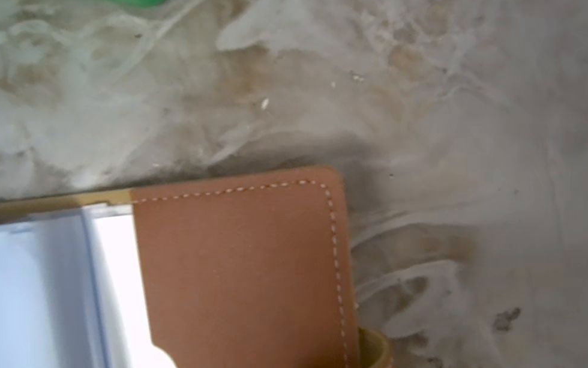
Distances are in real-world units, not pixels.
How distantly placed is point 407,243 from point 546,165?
4.7 centimetres

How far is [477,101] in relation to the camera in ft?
0.392

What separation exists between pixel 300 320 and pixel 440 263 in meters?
0.047

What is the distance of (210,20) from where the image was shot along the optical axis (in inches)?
4.71

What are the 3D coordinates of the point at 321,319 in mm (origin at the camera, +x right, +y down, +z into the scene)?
(7, 33, 102)

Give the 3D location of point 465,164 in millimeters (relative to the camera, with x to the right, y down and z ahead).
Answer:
(51, -5, 120)

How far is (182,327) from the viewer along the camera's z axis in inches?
4.30

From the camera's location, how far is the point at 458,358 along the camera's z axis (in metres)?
0.121

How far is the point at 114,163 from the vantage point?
121 mm

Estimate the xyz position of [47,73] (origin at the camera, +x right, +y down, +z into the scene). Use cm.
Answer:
(-7.0, -2.9, 12.1)

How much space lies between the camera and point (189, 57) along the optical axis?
12.0cm

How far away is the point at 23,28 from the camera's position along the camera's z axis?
12.0 cm

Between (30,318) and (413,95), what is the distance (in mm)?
121

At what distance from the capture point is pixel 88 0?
0.120 meters

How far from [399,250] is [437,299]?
0.019m

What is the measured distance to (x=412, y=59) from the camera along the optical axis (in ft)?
0.392

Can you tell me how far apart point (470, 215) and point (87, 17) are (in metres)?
0.123

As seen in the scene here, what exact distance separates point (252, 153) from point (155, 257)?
39 millimetres
